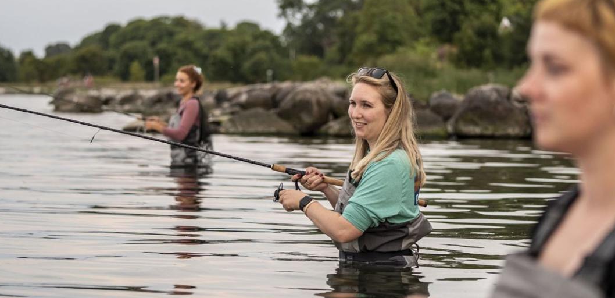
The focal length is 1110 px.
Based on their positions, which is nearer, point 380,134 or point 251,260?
point 380,134

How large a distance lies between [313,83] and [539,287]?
158 ft

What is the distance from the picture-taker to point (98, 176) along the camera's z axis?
59.6ft

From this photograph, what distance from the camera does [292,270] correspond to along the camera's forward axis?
8243 mm

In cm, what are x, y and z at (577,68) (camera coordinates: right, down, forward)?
(50, -15, 204)

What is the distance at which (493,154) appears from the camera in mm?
25831

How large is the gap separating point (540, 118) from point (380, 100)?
4.56 metres

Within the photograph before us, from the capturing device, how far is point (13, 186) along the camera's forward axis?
1568cm

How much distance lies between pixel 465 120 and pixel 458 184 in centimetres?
1963

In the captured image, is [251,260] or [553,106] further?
[251,260]

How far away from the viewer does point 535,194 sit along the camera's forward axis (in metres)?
15.5

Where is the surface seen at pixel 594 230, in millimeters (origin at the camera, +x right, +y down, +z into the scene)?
(563, 159, 2177)

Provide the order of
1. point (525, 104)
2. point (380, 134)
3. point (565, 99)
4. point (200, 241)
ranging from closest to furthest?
point (565, 99) < point (380, 134) < point (200, 241) < point (525, 104)

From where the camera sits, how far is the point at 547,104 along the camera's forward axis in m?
2.08

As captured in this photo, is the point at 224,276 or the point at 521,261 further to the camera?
the point at 224,276

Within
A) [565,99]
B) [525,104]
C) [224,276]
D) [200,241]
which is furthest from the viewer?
[525,104]

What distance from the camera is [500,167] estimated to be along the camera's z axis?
21108mm

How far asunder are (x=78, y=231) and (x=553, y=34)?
8816mm

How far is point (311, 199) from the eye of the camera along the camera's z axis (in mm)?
6394

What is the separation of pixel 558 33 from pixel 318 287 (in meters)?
5.49

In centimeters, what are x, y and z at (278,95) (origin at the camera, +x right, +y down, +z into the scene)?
(-128, -238, 4979)

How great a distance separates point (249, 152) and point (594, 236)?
24.2m

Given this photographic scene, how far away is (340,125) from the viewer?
38.0 metres
